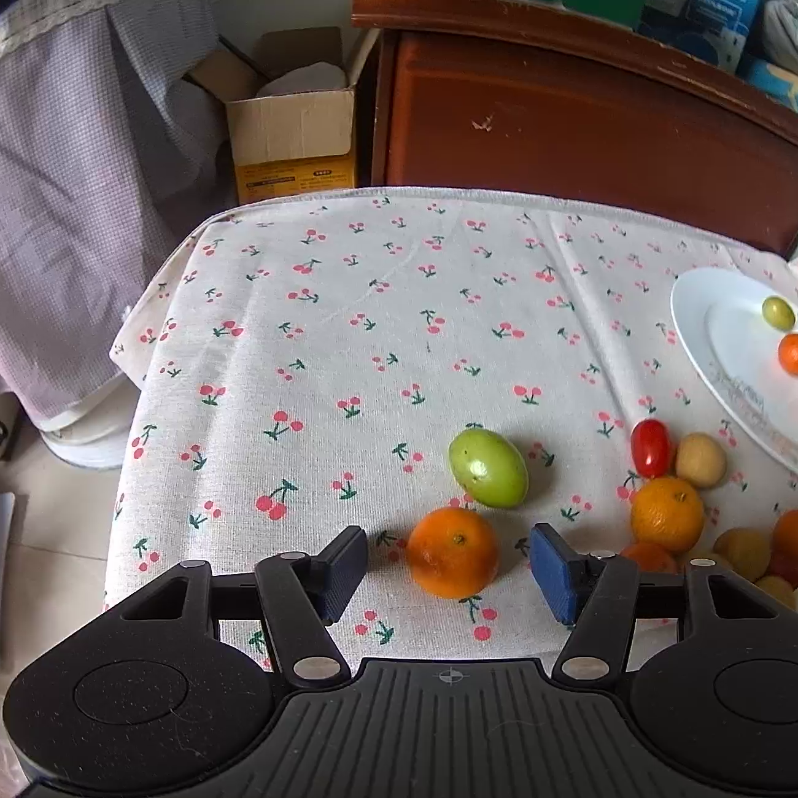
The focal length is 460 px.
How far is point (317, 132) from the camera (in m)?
0.361
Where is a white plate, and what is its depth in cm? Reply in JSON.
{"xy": [716, 306], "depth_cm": 29.5}
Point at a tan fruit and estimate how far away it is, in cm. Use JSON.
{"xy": [702, 464], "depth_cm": 19.2}
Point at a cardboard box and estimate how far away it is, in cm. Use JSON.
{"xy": [290, 142], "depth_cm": 36.1}
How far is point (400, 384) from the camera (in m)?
0.216
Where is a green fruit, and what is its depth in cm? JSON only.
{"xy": [487, 464], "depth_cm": 17.2}
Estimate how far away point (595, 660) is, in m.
0.062
